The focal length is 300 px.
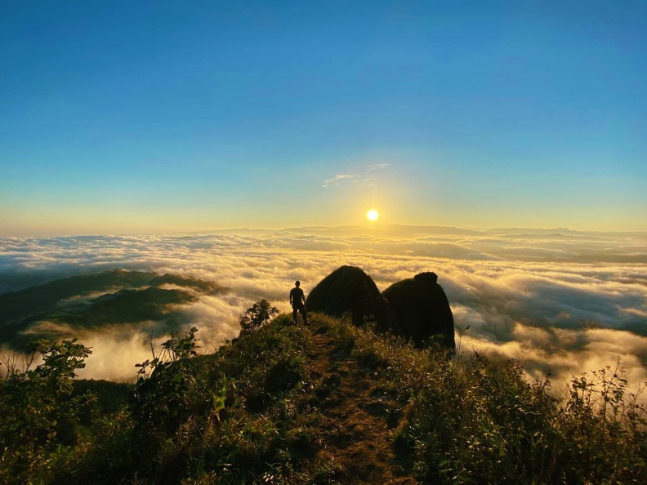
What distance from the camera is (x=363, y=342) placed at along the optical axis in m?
11.5

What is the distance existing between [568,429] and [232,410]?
601 cm

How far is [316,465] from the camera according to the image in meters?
4.95

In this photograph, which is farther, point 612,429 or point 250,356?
point 250,356

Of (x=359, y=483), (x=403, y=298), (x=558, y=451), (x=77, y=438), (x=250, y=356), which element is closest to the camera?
(x=558, y=451)

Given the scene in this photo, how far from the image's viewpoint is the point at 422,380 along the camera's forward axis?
7.15 metres

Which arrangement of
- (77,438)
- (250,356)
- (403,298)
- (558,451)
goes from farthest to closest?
(403,298)
(250,356)
(77,438)
(558,451)

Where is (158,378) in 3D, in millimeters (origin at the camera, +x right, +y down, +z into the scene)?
(-3073, 2526, 5516)

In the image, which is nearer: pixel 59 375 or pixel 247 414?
pixel 59 375

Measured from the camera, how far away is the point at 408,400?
7.03 metres

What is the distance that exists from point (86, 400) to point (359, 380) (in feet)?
21.3

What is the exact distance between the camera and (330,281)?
93.4ft

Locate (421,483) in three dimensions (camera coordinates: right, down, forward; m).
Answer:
(1.48, 3.63, 4.47)

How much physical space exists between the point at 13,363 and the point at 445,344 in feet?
103

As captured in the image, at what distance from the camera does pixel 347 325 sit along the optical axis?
15188mm

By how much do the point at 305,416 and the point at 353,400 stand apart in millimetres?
1514

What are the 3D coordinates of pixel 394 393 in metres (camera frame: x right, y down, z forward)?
(1.81, 3.88, 7.59)

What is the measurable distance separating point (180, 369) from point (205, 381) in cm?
226

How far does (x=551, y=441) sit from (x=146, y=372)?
22.3 ft

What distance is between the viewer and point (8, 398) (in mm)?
4754

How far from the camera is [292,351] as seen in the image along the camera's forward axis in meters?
10.3

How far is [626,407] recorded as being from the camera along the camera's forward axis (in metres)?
4.40
